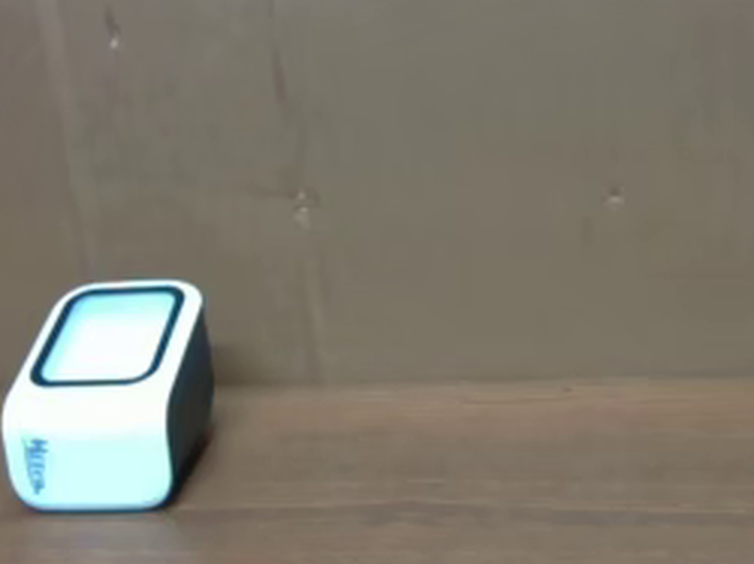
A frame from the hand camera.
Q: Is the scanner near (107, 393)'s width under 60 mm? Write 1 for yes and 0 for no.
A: 0
